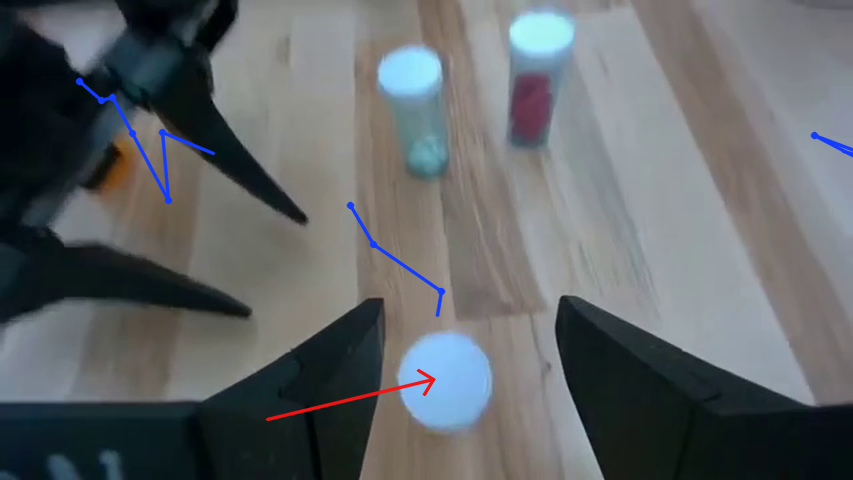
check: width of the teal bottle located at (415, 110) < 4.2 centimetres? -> Yes.
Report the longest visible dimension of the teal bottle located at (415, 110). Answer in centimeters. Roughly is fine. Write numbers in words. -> Six centimetres.
